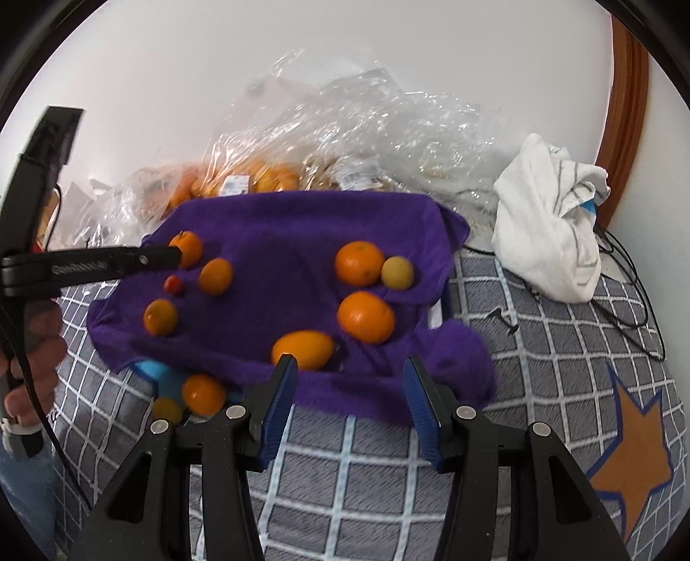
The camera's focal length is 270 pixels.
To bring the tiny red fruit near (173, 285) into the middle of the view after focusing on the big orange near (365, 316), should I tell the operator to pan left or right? Left
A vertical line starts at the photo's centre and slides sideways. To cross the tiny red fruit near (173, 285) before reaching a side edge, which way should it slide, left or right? Left
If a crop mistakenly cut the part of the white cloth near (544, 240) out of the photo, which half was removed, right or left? Right
